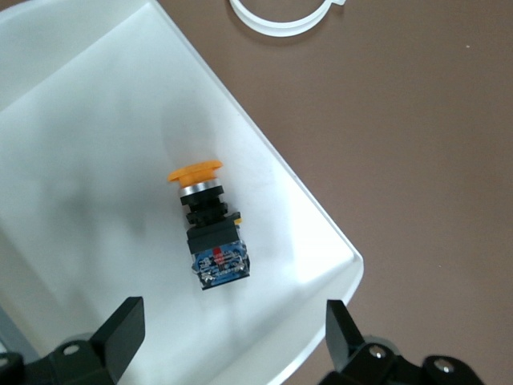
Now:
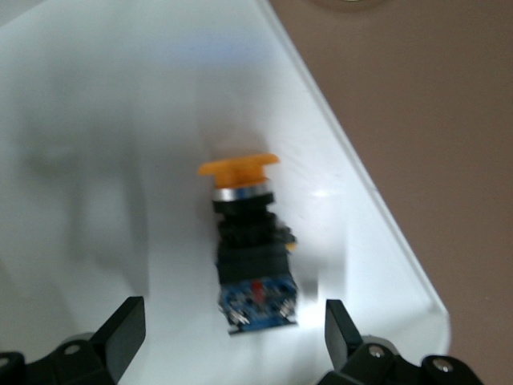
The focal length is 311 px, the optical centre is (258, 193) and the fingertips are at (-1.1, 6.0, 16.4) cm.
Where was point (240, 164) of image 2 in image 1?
[193, 168]
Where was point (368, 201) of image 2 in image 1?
[295, 186]
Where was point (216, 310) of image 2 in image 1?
[192, 273]
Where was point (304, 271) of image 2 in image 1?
[256, 242]
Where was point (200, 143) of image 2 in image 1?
[169, 161]
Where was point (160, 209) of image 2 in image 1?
[145, 210]
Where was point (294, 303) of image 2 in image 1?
[246, 261]
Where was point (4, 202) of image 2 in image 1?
[32, 226]
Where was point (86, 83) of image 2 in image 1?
[80, 132]
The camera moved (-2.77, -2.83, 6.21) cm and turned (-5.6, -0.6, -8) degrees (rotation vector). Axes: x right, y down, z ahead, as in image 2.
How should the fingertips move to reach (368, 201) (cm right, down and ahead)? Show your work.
Same point in image 1: (295, 186)
Lens distortion: small
With the camera's turn undone = (295, 186) rotated by (5.6, 0.6, 8) degrees = (301, 161)
Shift in x = 301 - 368 = -67 px
Pixels from centre = 301 - 258 = 43 px
Depth = (focal length * move right - pixels from centre * move ahead) / shift = (311 * (-2.77) - 43 * 6.21) / (-67) = (-861.47 - 267.03) / (-67) = -1128.5 / (-67) = 16.8 cm
Right of the camera = (x - centre x) * depth / focal length = (368 - 258) * 16.8 / 311 = 5.9 cm
Down from the camera = (y - centre y) * depth / focal length = (201 - 193) * 16.8 / 311 = 0.4 cm
Offset = (right, down, depth) - fingertips = (5.9, 0.4, 16.8) - (-1.1, 6.0, 16.4) = (7.0, -5.6, 0.4) cm
Between the fingers? no
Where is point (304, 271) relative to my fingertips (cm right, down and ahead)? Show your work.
Same point in image 1: (256, 242)
Lens distortion: small
With the camera's turn undone = (256, 242) rotated by (5.6, 0.6, 8) degrees = (255, 211)
Shift in y = 211 - 271 = -60 px
Pixels from centre = 211 - 193 = 18 px
Depth = (focal length * move down - pixels from centre * move ahead) / shift = (311 * (-2.83) - 18 * 6.21) / (-60) = (-880.13 - 111.78) / (-60) = -991.91 / (-60) = 16.5 cm
Right of the camera = (x - centre x) * depth / focal length = (304 - 258) * 16.5 / 311 = 2.4 cm
Down from the camera = (y - centre y) * depth / focal length = (271 - 193) * 16.5 / 311 = 4.1 cm
Offset = (right, down, depth) - fingertips = (2.4, 4.1, 16.5) - (-1.1, 6.0, 16.4) = (3.5, -1.9, 0.1) cm
Between the fingers? maybe
